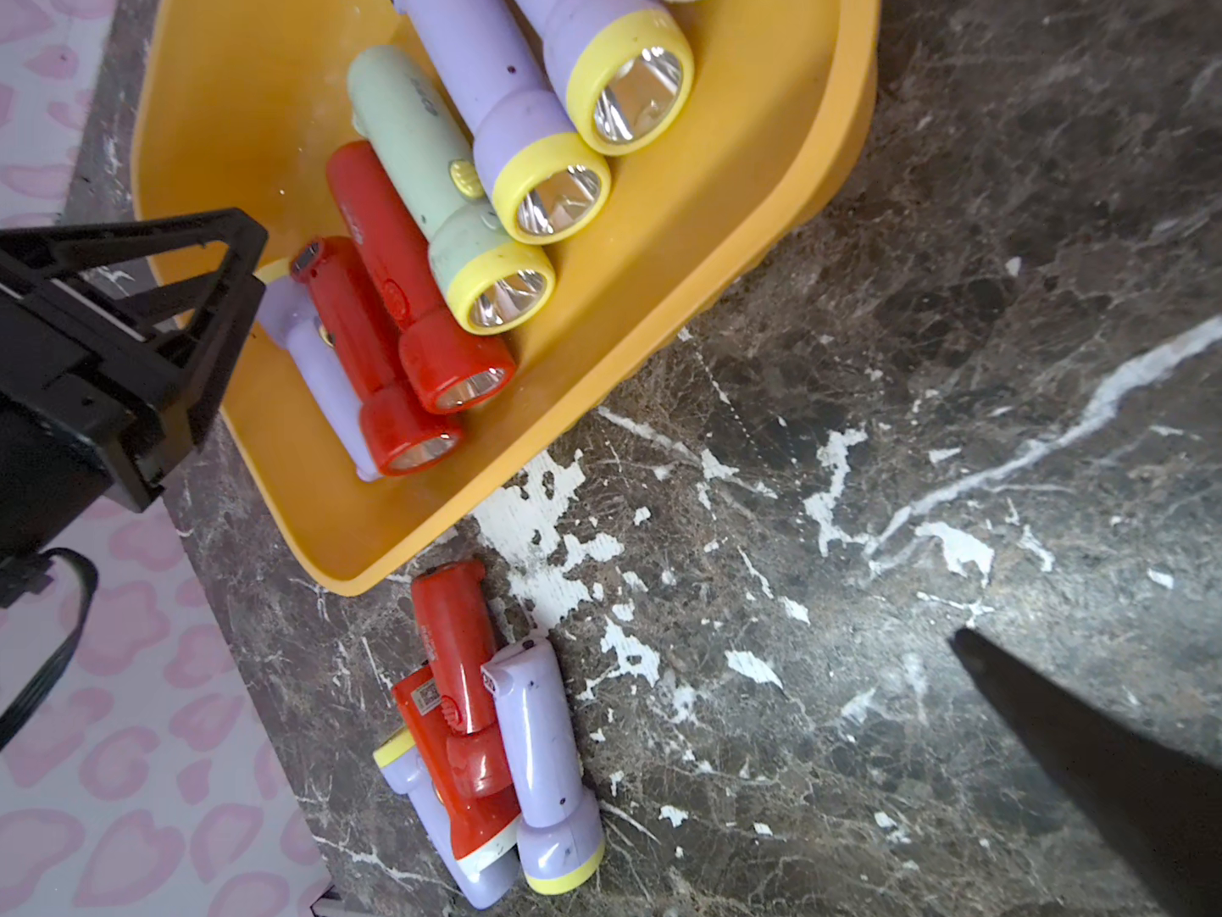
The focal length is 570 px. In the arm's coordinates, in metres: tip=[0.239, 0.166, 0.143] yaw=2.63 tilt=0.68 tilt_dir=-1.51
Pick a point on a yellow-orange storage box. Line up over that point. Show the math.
Yellow-orange storage box: at (846, 105)
Going straight down, the gripper lands at: (829, 612)
Error right in the image ≈ 0.024 m
Error up in the image ≈ 0.112 m
Image right, in the arm's axes = (cos(yaw), sin(yaw)) = (cos(2.63), sin(2.63)) = (-0.872, 0.490)
Image up, in the arm's axes = (-sin(yaw), cos(yaw)) = (-0.490, -0.872)
Move = error right × image right + error up × image up = 0.024 × (-0.872, 0.490) + 0.112 × (-0.490, -0.872) = (-0.076, -0.086) m
New position = tip + move = (0.239, 0.166) + (-0.076, -0.086) = (0.163, 0.080) m
Length of the move = √((-0.076)² + (-0.086)²) = 0.115 m
Lined up to begin with (within 0.02 m)? 0.115 ≥ 0.02, so no
